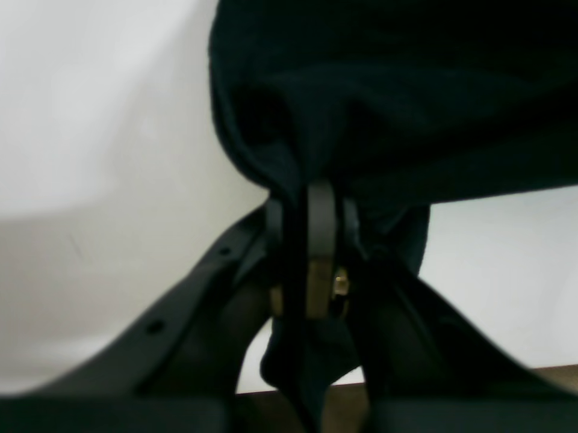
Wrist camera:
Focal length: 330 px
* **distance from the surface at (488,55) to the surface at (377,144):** 58 millimeters.
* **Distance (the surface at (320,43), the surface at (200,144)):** 71 millimeters.
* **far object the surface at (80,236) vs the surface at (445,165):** The surface at (80,236).
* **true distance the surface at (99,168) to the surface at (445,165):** 167 millimeters.
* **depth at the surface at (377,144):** 128 millimeters.
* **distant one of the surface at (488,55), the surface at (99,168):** The surface at (99,168).
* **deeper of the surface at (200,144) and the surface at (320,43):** The surface at (200,144).
